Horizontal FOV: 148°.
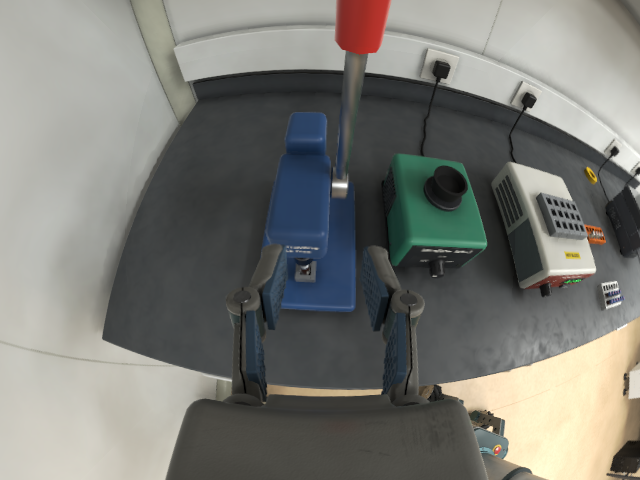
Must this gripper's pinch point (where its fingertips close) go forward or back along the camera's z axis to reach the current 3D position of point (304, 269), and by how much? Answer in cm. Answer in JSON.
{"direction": "forward", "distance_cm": 17.7}

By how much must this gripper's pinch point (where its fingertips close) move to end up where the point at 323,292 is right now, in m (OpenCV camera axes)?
(0.002, 0.051, 0.194)

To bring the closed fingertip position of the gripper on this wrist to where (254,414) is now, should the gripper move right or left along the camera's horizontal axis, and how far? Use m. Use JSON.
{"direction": "left", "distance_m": 0.017}

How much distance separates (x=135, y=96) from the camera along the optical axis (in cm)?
40.6

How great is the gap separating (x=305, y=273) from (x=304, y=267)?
2.1 centimetres

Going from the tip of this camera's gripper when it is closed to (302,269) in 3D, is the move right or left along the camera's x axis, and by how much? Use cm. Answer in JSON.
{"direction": "left", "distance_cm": 2.5}

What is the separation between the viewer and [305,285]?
0.333 meters

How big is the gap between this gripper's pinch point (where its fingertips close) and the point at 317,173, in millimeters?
119

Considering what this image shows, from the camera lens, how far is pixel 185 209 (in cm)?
41.9

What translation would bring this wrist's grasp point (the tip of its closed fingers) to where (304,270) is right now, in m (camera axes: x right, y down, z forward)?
(-0.022, 0.019, 0.181)

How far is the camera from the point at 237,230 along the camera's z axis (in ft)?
1.311

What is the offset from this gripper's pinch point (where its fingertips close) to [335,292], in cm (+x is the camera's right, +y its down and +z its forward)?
(1.8, 5.1, 19.4)

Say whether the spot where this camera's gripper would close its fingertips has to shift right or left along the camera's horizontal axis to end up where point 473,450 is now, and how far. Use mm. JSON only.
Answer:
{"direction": "right", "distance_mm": 31}

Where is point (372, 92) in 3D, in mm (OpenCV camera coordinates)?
(141, -396, 575)

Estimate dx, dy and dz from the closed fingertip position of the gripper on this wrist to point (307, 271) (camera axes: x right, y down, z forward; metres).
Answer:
(-0.019, 0.021, 0.185)

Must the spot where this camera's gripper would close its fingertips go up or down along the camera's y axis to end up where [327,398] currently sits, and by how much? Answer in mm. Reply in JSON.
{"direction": "down", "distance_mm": 20}

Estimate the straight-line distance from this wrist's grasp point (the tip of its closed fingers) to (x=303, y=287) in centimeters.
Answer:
20.3

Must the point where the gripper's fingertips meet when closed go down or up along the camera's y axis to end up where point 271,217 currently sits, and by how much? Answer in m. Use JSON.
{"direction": "up", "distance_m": 0.039}
